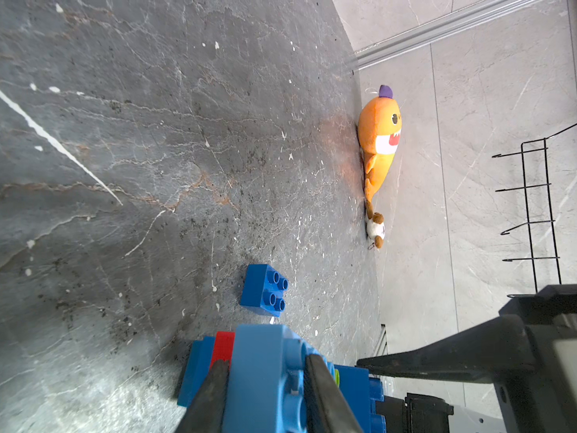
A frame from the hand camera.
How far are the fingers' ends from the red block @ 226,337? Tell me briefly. Around 35mm, I'd say.
